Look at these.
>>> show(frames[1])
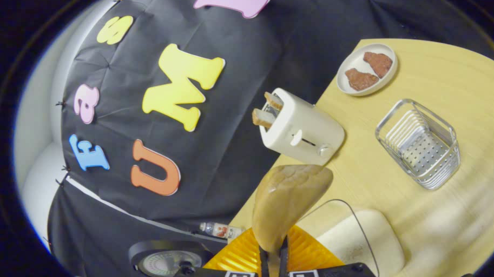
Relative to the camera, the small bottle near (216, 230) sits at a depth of 581mm.
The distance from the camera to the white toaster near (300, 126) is 336mm.
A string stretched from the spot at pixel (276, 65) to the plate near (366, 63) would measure 343mm.
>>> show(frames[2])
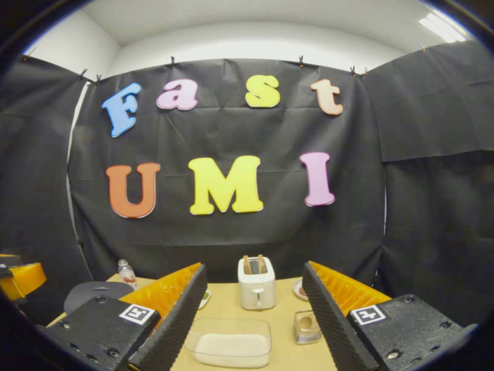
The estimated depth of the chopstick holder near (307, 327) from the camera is 371mm.
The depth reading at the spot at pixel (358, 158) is 1009mm.
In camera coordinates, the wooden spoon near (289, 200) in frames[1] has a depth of 77mm.
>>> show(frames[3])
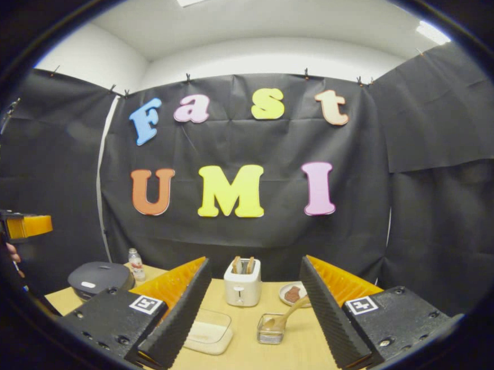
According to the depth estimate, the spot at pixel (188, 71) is 1158mm from the camera.
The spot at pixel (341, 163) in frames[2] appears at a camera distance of 995mm.
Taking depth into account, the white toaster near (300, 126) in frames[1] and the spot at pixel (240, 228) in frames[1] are 553mm apart.
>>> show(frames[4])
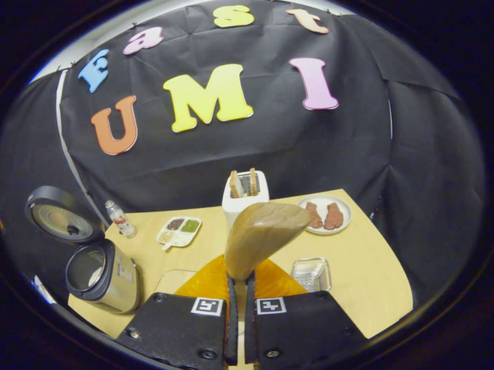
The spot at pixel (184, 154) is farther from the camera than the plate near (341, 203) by 160mm.
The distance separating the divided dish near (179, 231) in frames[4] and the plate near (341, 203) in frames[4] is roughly 612mm.
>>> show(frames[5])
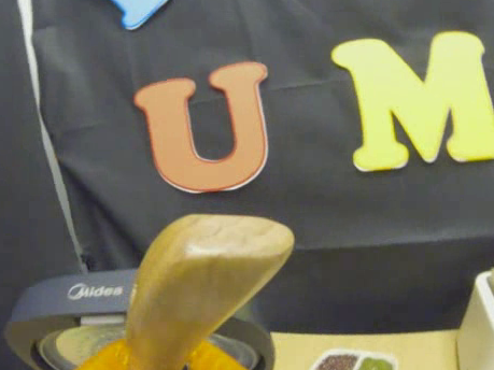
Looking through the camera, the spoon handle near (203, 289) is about 81mm away.
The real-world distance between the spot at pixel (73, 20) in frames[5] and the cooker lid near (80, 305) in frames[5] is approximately 909mm.
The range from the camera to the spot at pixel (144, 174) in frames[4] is 721mm.
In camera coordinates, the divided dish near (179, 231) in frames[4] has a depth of 559mm.
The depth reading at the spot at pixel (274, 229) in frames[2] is 944mm.
